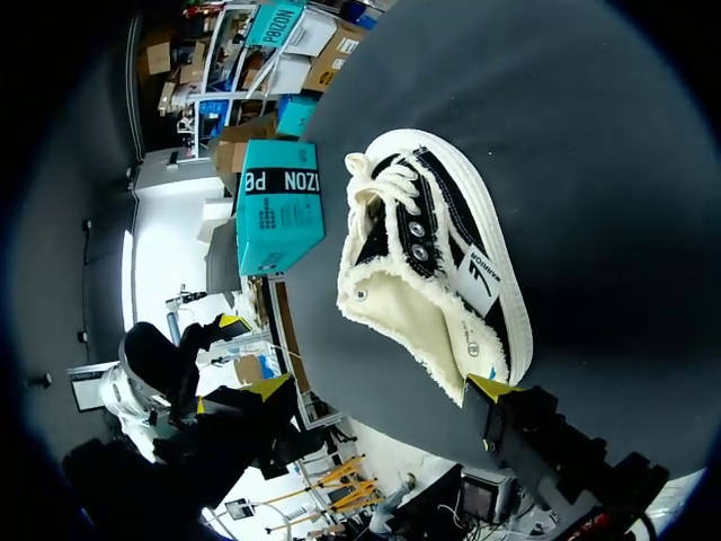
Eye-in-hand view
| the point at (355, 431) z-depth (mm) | 2388 |
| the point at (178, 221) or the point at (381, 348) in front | point at (381, 348) |
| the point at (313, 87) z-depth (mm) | 1081 |
